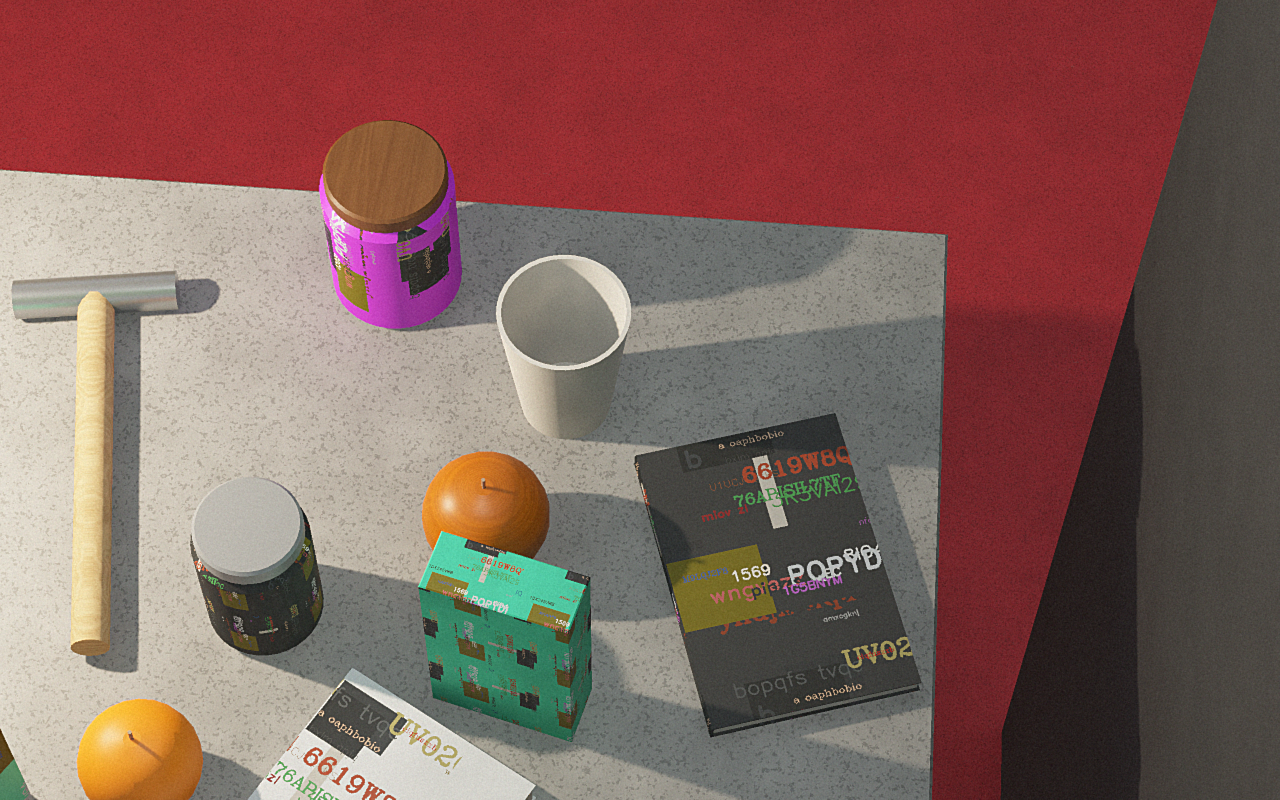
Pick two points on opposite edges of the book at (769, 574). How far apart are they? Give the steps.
Physical size ≈ 13.9 cm
Edge pixels: (673, 601), (877, 545)
Apparent size = √((877 - 673)² + (601 - 545)²) = 212 px
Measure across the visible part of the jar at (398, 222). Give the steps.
Physical size ≈ 8.6 cm
Edge pixels: (325, 231), (457, 216)
Apparent size = √((457 - 325)² + (231 - 216)²) = 133 px
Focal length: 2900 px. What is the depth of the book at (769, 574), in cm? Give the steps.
Distance = focal length × physical size / apparent size = 2900 × 13.9 / 212 = 190.1 cm
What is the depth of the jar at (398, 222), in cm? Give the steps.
Distance = focal length × physical size / apparent size = 2900 × 8.6 / 133 = 187.5 cm
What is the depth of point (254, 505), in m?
1.781
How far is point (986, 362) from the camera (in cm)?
298.7
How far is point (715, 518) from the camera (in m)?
1.897
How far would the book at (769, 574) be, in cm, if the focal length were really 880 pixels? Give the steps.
Distance = focal length × physical size / apparent size = 880 × 13.9 / 212 = 57.7 cm
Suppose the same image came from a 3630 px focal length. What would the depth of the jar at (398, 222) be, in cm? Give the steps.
Distance = focal length × physical size / apparent size = 3630 × 8.6 / 133 = 234.7 cm
